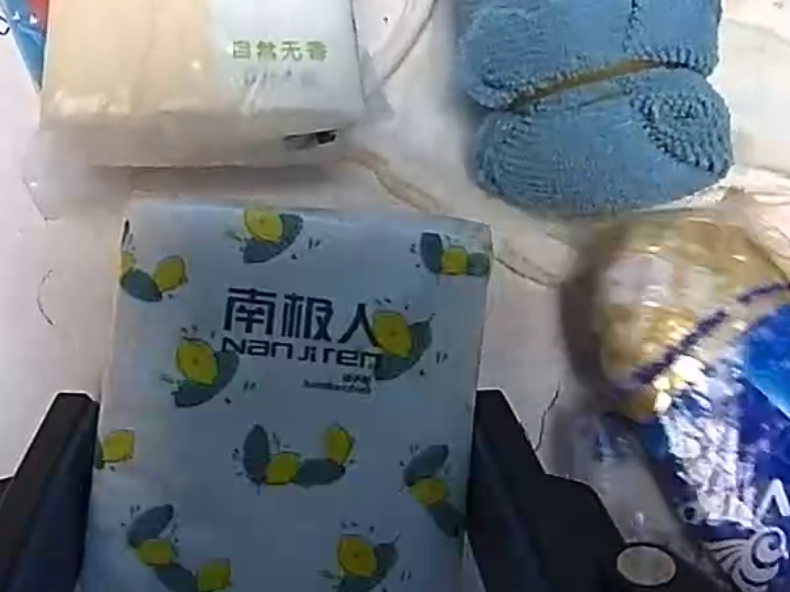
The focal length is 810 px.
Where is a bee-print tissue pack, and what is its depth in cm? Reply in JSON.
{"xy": [286, 470], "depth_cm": 10.2}
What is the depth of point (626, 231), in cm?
13.7
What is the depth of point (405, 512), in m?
0.101
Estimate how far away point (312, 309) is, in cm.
10.9
